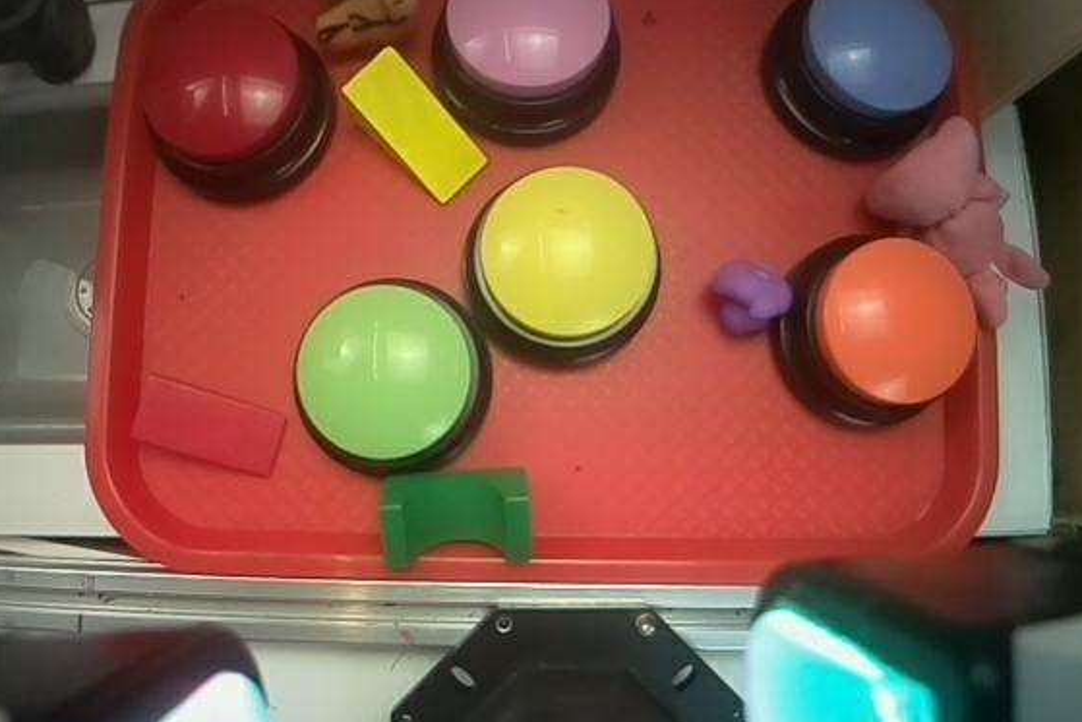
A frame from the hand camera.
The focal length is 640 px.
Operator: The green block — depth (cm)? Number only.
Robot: 27
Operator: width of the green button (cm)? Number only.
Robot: 8
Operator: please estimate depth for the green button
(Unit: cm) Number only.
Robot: 26
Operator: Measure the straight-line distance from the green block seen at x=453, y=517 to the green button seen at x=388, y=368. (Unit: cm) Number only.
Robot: 7
